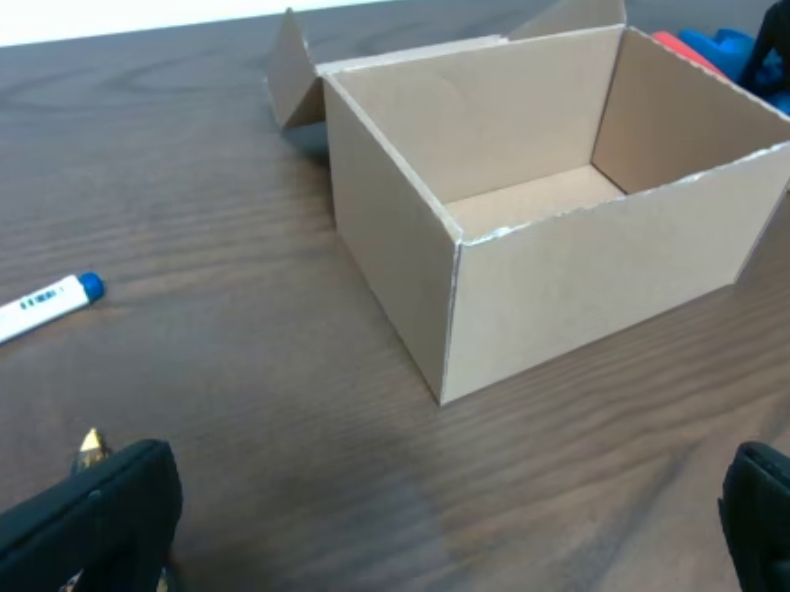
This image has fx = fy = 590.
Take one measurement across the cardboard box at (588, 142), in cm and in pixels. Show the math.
True size ≈ 21.2 cm
Opposite edges: (349, 243), (730, 83)
Apparent size = √((730 − 349)² + (243 − 83)²) = 413 px
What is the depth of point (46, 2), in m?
0.489
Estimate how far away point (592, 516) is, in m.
0.235
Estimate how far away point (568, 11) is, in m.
0.389
